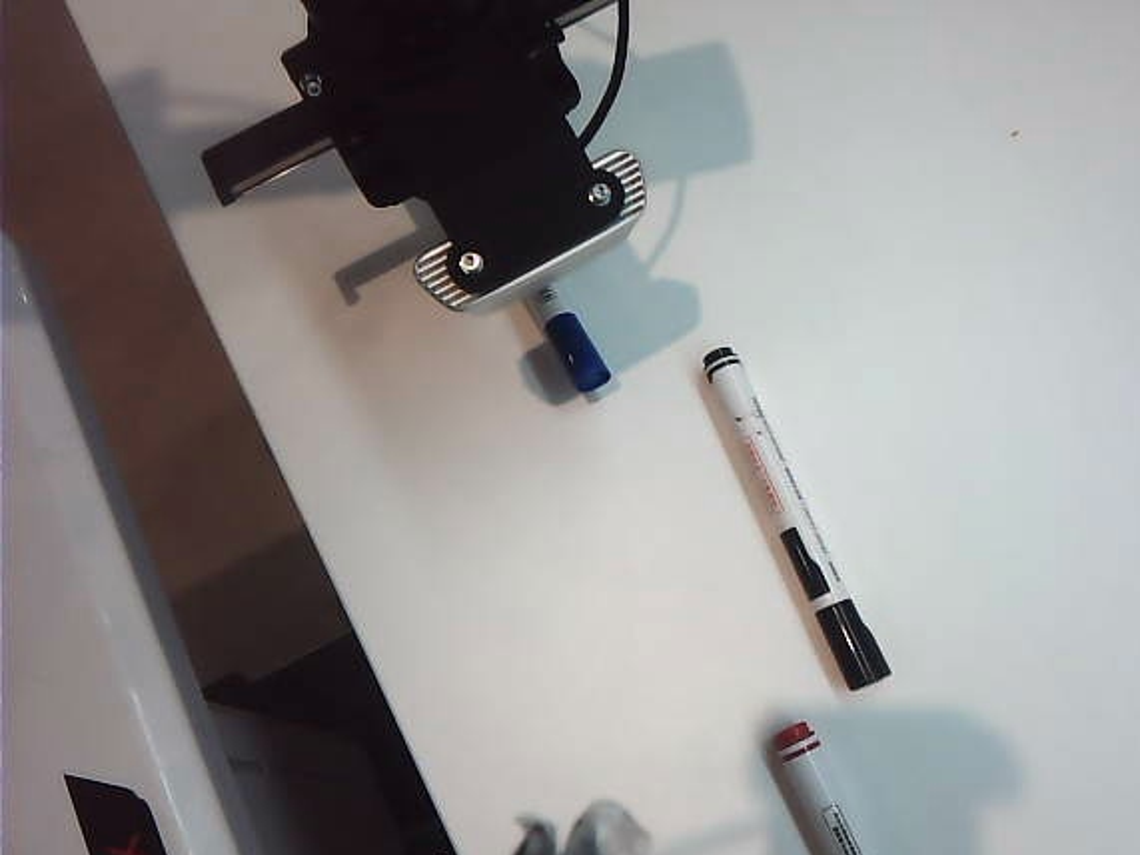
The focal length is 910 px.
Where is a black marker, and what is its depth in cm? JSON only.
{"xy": [853, 648], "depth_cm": 33.8}
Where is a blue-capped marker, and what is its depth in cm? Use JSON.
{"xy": [562, 324], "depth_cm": 37.5}
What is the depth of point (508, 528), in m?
0.372
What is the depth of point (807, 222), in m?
0.401
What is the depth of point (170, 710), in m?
0.367
